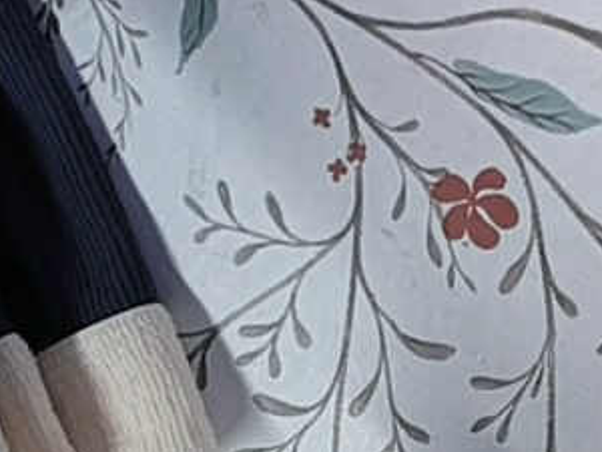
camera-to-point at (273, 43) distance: 13.4 centimeters
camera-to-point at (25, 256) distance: 14.2 centimeters
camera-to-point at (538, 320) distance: 11.9 centimeters
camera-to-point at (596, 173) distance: 11.5 centimeters
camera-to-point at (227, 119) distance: 13.9 centimeters
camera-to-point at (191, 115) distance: 14.1 centimeters
